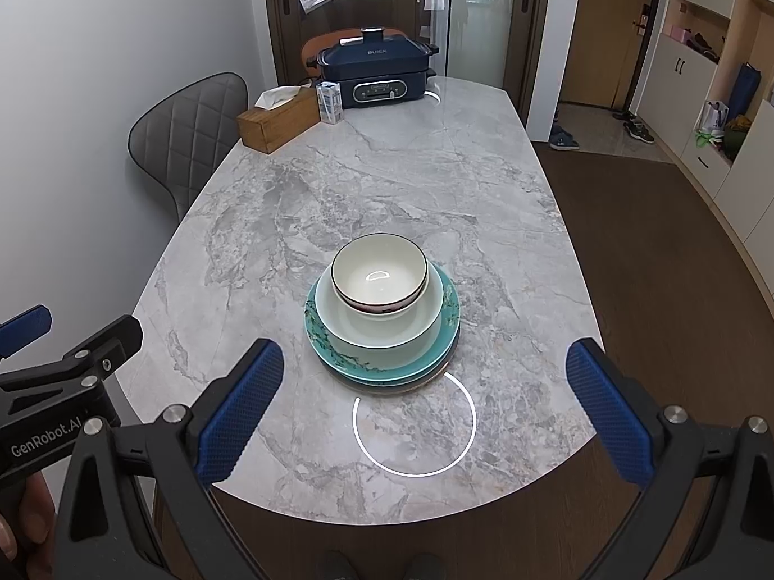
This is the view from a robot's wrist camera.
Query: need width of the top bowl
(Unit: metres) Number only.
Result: 0.113
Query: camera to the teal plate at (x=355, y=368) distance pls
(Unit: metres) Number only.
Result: 0.389
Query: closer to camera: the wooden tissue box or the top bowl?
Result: top bowl
